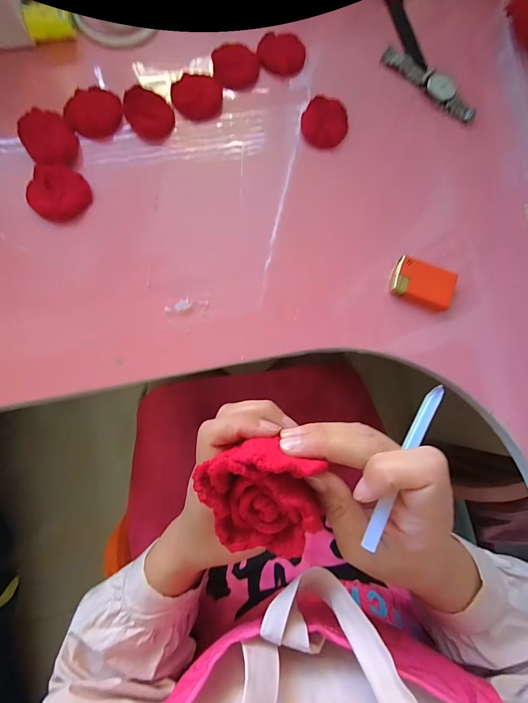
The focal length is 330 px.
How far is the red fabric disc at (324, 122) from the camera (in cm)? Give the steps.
Edge pixels: (323, 95), (323, 150)
Actual size ≈ 5.6 cm
Size in the image = 150 − 95 = 55 px
Distance from the camera = focal length × actual size ÷ size in the image = 330 × 5.6 ÷ 55 = 33.6 cm
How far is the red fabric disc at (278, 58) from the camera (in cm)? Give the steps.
Edge pixels: (256, 53), (306, 53)
Actual size ≈ 5.2 cm
Size in the image = 306 − 256 = 50 px
Distance from the camera = focal length × actual size ÷ size in the image = 330 × 5.2 ÷ 50 = 34.3 cm
